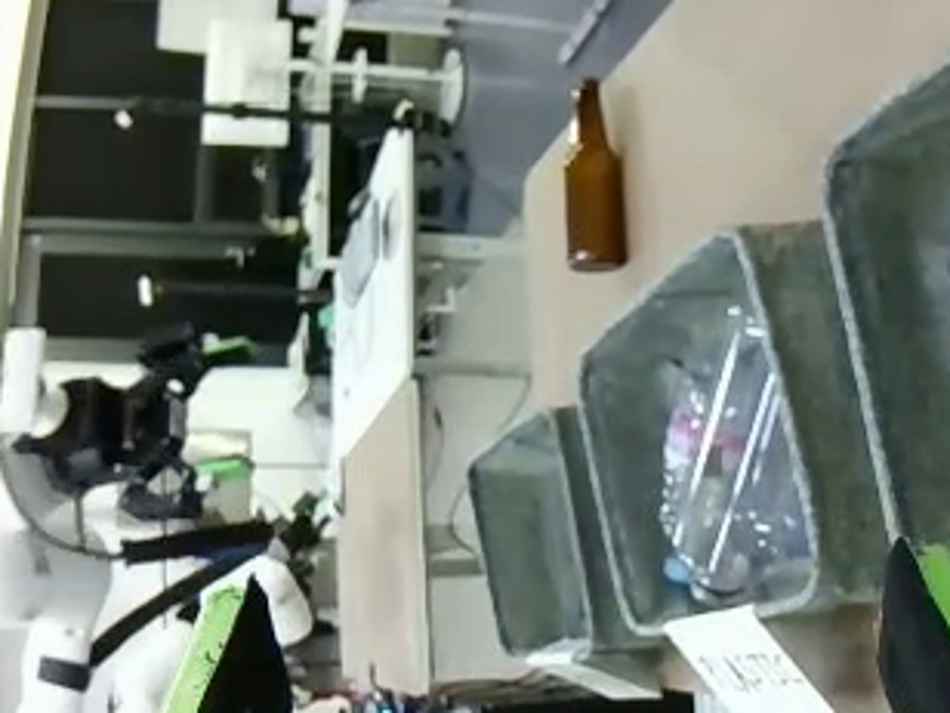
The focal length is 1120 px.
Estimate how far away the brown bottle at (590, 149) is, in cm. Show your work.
Physical size ≈ 19.1 cm
Edges: (586, 81), (598, 269)
Size in the image = √((598 − 586)² + (269 − 81)²) = 188 px
Distance = focal length × physical size / size in the image = 1120 × 19.1 / 188 = 113.8 cm
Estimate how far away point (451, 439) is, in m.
2.912
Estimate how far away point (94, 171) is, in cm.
512.8
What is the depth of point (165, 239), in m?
5.167
